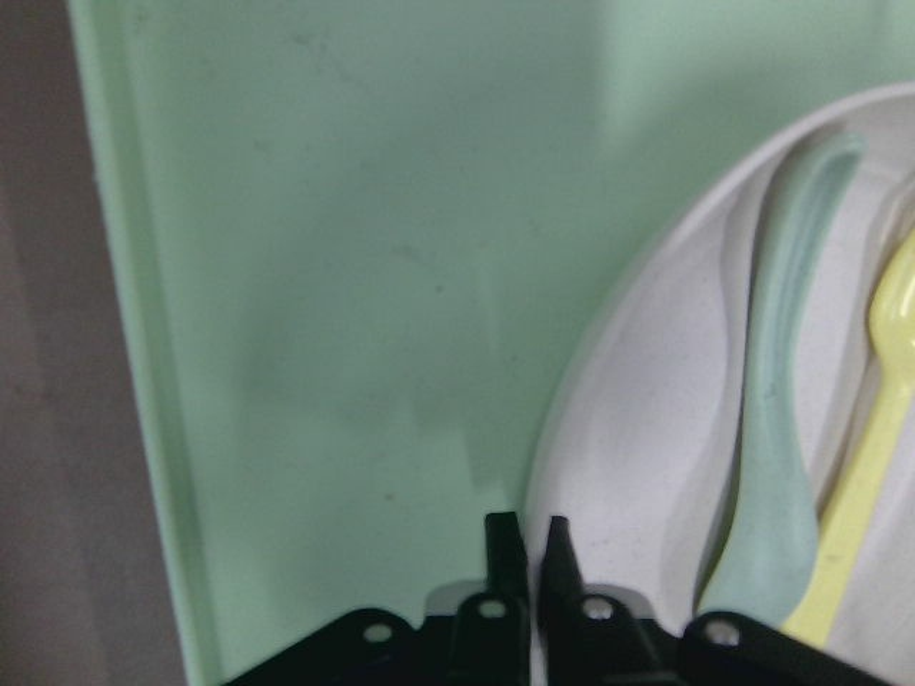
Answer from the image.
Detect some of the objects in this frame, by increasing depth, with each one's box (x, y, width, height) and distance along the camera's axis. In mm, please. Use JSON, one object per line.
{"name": "green plastic tray", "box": [70, 0, 845, 685], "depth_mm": 151}
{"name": "light green spoon", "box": [699, 131, 165, 495], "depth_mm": 180}
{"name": "yellow spoon", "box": [783, 230, 132, 417], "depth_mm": 187}

